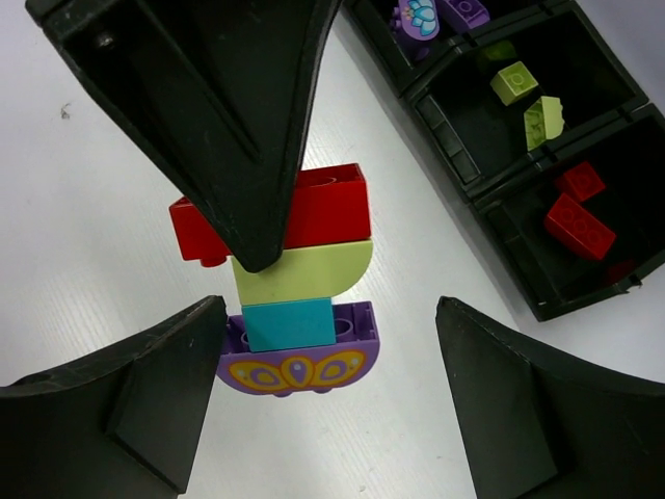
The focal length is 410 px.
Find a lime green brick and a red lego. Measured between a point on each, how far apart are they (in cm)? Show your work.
Lime green brick: pixel (513, 82), depth ≈ 41.0 cm
Red lego: pixel (572, 224), depth ≈ 37.7 cm
Difference in the image plane ≈ 15.0 cm
Depth difference = 41.0 - 37.7 = 3.3 cm
Total distance = sqrt(difference in the image plane^2 + depth difference^2) = sqrt(15.0^2 + 3.3^2) = 15.4 cm
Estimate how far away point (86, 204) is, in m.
0.35
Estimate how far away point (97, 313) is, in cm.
33.1
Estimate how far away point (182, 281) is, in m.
0.35
